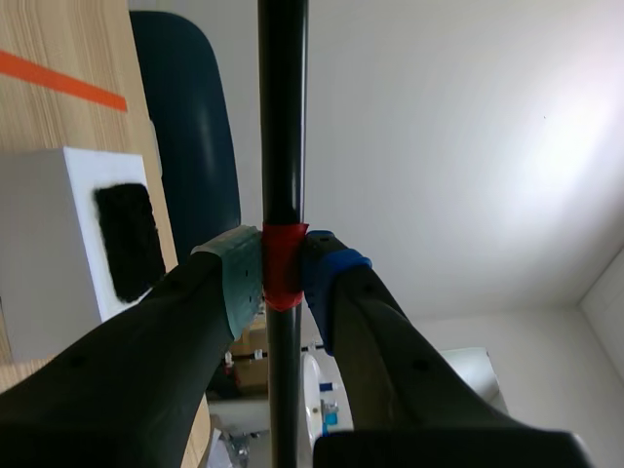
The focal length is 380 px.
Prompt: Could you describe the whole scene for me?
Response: The view is tilted, with a gripper holding an upright-looking black rod in the middle of the frame. On the left is a light wooden surface with an orange-red strip and a white block that has a fuzzy black patch, with a dark rounded chair-like shape behind it. Plain pale walls or ceiling fill much of the right side, and there is some clutter in the background near the bottom.

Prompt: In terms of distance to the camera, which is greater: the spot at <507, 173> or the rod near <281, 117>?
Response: The spot at <507, 173>.

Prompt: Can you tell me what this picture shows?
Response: A gripper with two dark fingers is closed around the red-banded part of a black rod, with a wooden surface and a pale wall nearby.

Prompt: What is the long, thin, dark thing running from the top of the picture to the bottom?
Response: It is a glossy black rod with a red band around part of it.

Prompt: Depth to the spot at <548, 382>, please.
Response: 2.36 m from the camera.

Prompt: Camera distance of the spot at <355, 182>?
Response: 1.61 m.

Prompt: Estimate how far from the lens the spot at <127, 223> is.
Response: It's about 0.32 m away.

